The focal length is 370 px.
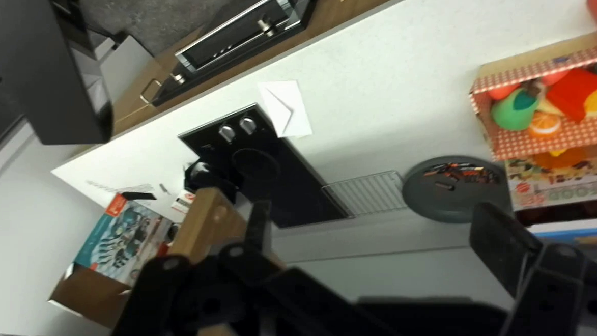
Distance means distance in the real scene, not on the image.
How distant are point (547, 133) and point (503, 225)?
2.206ft

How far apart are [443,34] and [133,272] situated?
1.187 meters

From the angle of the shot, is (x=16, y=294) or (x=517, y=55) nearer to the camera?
(x=517, y=55)

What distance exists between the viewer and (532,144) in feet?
2.305

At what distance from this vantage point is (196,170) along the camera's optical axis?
1104mm

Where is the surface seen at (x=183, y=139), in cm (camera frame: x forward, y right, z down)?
(105.0, -32.3, -8.0)

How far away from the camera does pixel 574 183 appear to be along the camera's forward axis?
2.309ft

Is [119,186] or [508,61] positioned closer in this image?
[508,61]

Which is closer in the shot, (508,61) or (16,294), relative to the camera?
(508,61)

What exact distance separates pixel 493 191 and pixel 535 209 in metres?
0.199

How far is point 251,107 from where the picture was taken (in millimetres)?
902

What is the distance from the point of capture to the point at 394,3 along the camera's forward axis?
25.08 inches

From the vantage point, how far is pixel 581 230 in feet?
2.156

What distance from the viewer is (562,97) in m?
0.624

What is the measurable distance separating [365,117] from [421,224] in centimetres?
42.2

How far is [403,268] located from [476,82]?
22.83 inches

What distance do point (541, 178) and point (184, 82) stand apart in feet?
3.065

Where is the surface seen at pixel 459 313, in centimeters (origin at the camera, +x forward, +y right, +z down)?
(9.2, 3.9, 3.6)

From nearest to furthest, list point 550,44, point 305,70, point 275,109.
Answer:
point 550,44
point 305,70
point 275,109

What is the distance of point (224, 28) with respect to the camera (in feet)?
3.358

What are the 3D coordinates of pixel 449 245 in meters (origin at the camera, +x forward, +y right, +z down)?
(1.009, 0.407, 0.208)

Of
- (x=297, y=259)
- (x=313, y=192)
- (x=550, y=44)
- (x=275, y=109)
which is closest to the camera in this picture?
(x=550, y=44)

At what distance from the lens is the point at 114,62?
1.759 metres
